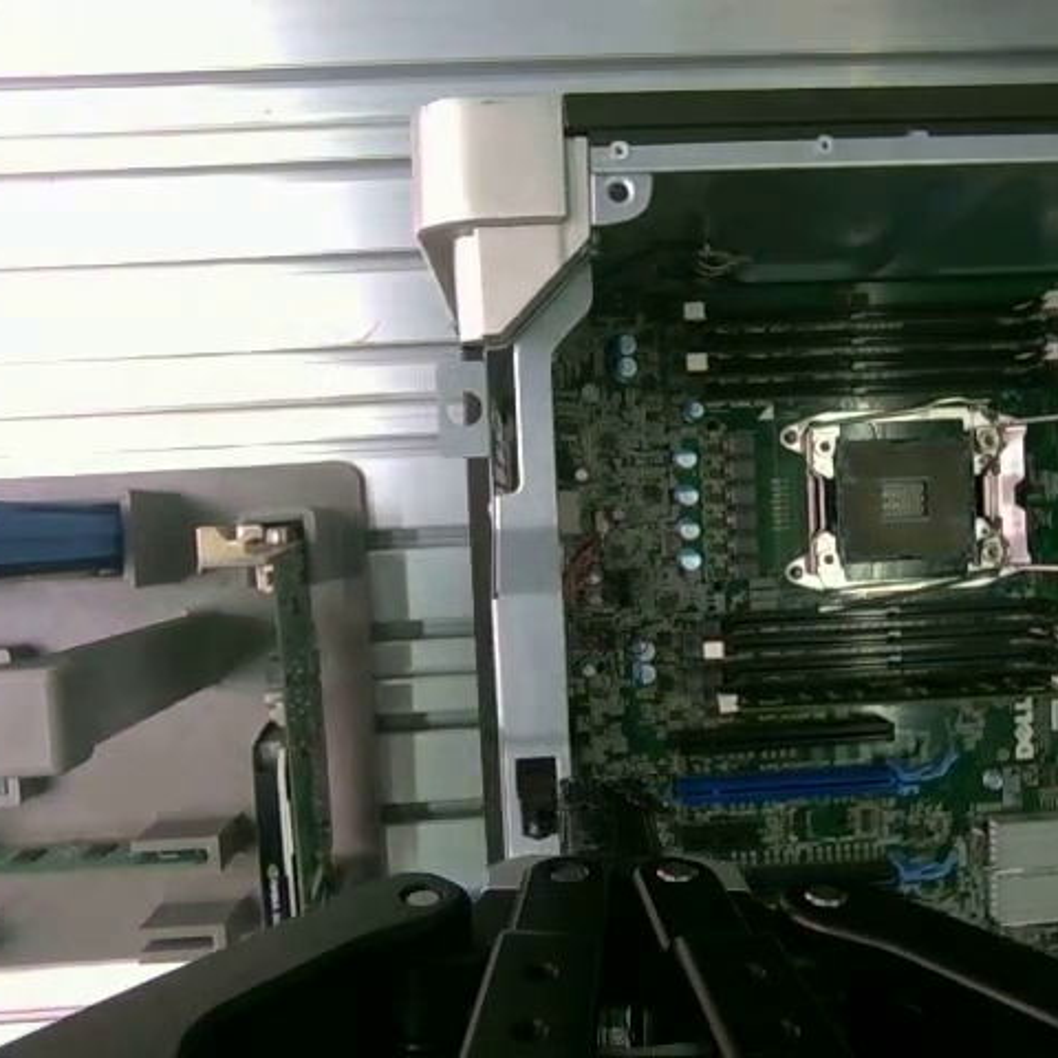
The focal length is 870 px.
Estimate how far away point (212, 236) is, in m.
0.368
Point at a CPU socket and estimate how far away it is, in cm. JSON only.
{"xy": [909, 490], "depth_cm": 35.9}
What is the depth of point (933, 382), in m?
0.358
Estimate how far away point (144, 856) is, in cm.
34.9
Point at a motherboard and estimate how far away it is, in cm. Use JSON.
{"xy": [893, 530], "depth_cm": 35.9}
